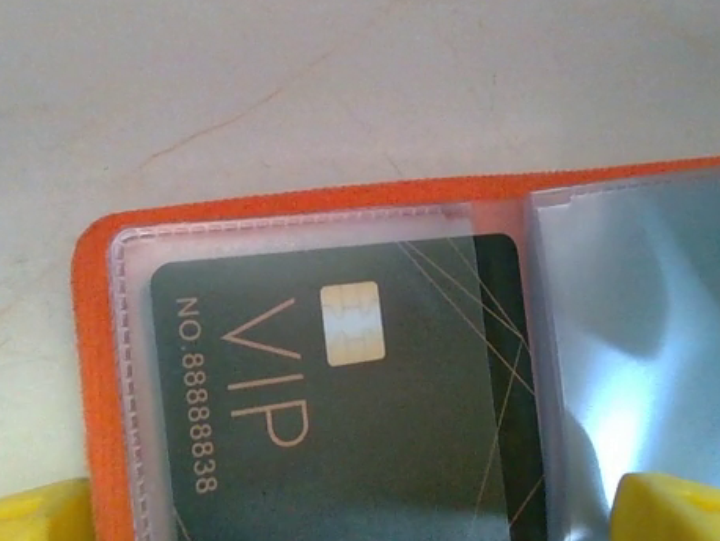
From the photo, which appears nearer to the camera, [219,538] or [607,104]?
[219,538]

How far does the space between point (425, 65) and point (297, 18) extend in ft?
0.07

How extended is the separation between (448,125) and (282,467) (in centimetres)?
6.1

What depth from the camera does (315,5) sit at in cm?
10.3

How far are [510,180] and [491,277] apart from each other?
0.02 meters

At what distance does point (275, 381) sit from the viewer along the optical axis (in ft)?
0.28

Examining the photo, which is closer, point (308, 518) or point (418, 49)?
point (308, 518)

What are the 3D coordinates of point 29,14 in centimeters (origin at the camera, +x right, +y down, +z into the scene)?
(-5.2, -4.0, 9.6)

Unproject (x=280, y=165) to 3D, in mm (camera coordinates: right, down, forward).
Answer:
(-13, -17, 100)

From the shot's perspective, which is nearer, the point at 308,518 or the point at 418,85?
the point at 308,518

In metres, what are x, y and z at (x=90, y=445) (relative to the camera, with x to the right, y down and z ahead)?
(-0.036, 0.023, 0.081)

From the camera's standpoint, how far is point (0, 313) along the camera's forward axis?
0.09m

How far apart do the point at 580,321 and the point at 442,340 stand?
2.3cm

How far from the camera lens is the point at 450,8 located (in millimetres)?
107

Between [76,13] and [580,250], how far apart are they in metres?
0.09

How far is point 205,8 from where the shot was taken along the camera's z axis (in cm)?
10.0

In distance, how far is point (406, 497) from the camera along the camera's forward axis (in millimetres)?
88

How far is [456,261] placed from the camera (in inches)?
3.66

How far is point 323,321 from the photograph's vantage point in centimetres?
8.7

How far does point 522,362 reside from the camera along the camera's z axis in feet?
0.31

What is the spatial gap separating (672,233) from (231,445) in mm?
76
